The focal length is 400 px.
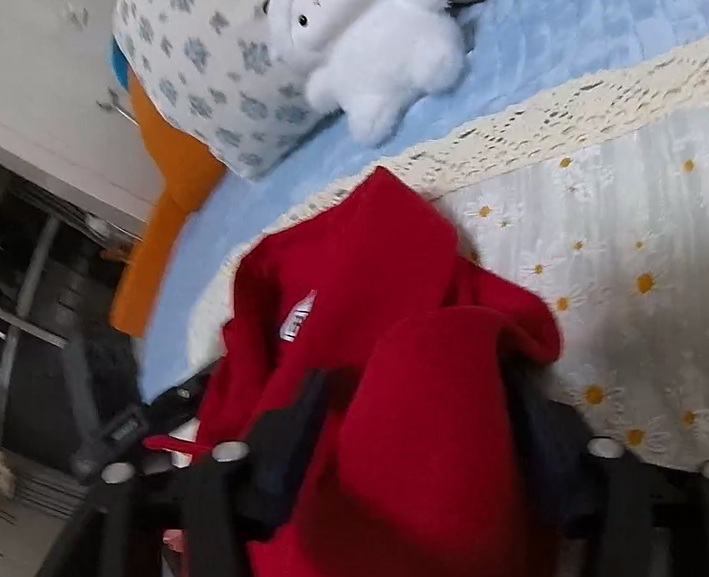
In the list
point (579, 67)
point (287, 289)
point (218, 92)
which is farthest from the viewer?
point (218, 92)

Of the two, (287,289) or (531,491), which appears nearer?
(531,491)

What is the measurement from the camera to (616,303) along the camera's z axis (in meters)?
0.094

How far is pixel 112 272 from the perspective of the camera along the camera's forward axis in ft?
8.141

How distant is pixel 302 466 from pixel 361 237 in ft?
0.268

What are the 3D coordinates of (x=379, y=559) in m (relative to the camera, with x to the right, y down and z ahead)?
(0.003, 0.053, 0.066)

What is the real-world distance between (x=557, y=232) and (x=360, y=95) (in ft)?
0.583

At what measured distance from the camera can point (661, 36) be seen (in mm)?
101

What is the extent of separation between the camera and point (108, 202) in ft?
3.848

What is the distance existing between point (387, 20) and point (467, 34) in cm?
6.0

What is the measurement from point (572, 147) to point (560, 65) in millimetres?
61

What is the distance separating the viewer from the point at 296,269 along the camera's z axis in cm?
24.9

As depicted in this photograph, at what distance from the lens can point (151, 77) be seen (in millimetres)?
407

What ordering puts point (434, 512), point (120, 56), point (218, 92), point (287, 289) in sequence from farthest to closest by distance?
point (120, 56) → point (218, 92) → point (287, 289) → point (434, 512)

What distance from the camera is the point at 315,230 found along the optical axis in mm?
234

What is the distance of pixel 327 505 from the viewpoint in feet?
0.263

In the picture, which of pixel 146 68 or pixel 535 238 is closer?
pixel 535 238

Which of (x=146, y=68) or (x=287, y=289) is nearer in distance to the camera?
(x=287, y=289)

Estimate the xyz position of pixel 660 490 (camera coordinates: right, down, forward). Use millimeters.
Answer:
(59, 42, 55)

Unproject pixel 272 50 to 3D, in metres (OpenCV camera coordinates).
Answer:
(-0.081, -0.210, 0.311)

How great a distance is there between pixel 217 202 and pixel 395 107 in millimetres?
661

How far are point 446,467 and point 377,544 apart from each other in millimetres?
22

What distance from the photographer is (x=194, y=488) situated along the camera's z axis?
6.8 centimetres
